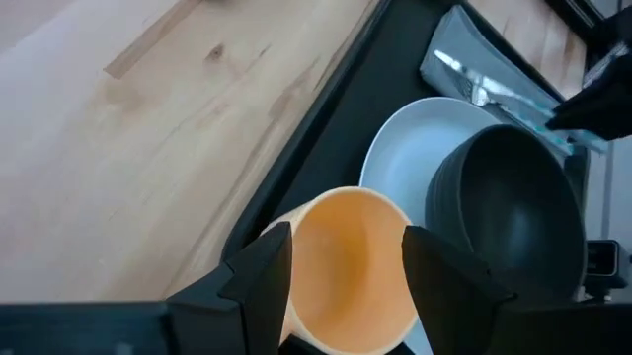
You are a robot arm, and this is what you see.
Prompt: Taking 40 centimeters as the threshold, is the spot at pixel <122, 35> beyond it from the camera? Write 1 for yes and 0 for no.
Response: 0

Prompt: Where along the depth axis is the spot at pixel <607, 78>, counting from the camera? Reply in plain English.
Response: In camera coordinates, the spot at pixel <607, 78> has a depth of 31.6 centimeters.

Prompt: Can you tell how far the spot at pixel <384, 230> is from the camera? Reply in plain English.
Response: Relative to the camera, the spot at pixel <384, 230> sits at a depth of 19.9 centimeters.

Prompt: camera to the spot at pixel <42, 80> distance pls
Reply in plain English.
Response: The estimated depth of the spot at pixel <42, 80> from the camera is 20.6 centimeters.

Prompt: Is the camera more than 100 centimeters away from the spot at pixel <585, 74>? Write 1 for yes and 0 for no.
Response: 0

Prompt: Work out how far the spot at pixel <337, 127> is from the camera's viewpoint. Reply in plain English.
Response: From the lens, the spot at pixel <337, 127> is about 29.4 centimeters away.

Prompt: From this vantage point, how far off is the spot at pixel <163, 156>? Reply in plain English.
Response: The distance between the lens and the spot at pixel <163, 156> is 22.6 centimeters.

